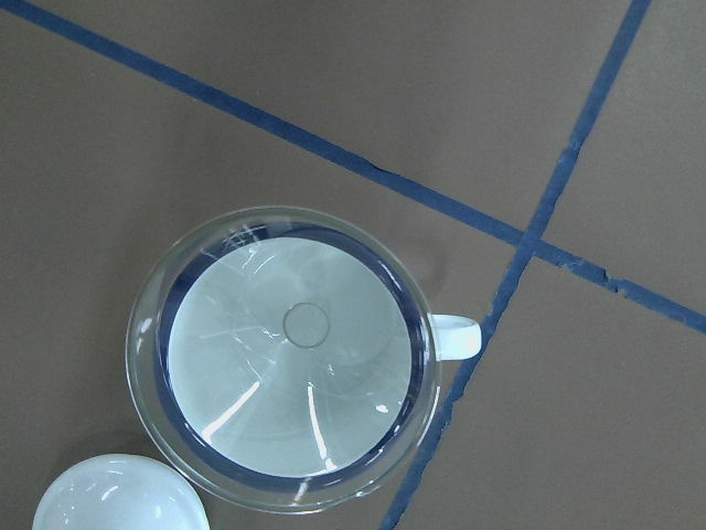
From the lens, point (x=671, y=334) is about 31 centimeters away.
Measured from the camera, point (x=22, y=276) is 31 centimeters away.
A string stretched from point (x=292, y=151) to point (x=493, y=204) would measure 12 centimeters.
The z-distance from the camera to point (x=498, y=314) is 31 centimeters.
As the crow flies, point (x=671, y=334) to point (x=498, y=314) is 10 centimeters.
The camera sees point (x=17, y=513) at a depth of 31 centimeters.
